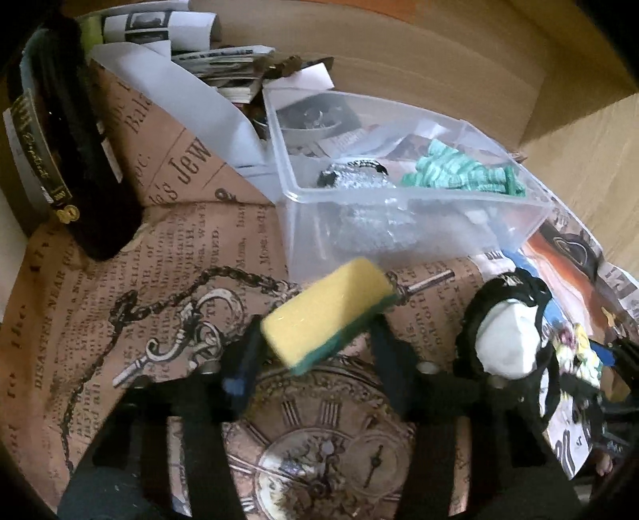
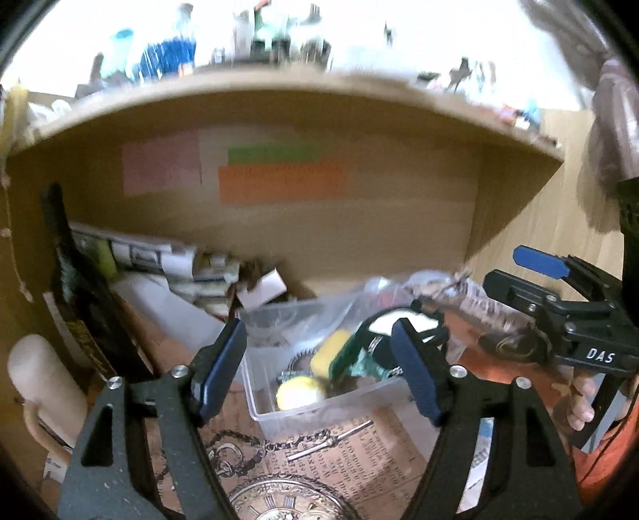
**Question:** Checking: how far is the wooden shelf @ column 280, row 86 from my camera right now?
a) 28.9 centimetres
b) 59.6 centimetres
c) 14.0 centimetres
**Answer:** c

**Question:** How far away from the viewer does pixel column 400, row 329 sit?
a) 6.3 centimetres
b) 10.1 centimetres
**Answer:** b

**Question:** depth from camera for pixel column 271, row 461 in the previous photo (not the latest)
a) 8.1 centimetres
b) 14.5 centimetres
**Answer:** a

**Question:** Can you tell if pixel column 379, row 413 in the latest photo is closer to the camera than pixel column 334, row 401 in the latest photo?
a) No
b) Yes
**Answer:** a

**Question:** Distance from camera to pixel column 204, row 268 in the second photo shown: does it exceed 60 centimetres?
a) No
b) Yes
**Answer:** a

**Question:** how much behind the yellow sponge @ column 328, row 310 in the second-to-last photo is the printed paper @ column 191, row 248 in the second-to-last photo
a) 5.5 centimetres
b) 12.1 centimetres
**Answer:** a

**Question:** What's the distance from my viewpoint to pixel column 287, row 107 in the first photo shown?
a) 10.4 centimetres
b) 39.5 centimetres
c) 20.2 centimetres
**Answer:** c

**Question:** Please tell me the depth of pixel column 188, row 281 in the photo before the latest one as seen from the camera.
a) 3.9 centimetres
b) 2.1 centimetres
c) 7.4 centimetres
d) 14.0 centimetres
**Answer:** d

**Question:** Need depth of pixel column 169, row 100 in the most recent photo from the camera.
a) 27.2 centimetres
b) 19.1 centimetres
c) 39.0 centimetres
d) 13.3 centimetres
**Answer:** d

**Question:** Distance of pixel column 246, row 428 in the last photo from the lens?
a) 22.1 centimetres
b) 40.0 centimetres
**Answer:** a

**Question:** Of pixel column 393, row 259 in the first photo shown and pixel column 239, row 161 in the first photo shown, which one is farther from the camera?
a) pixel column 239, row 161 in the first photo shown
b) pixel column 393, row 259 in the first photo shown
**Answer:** a

